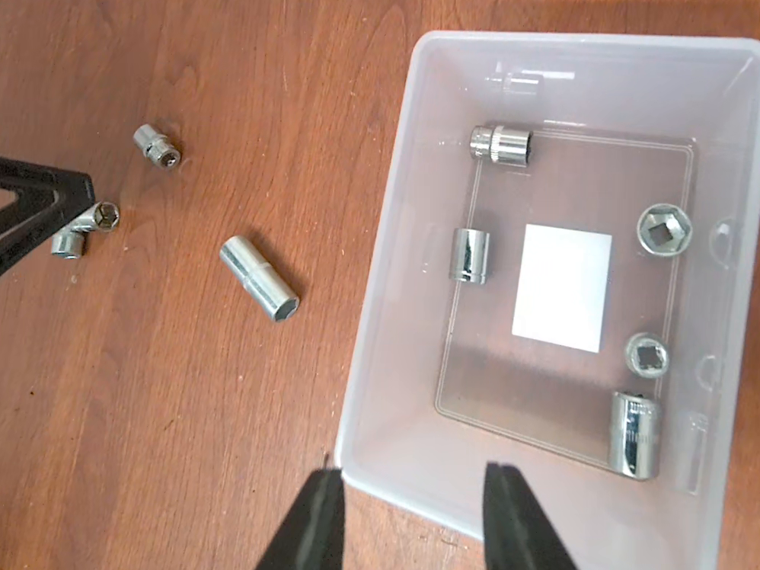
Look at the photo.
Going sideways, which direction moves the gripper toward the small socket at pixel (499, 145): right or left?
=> right
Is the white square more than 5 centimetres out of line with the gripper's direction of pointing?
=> yes
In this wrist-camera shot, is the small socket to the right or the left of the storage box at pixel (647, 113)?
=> left
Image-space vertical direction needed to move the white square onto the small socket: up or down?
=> up
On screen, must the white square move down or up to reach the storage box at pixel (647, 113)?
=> up
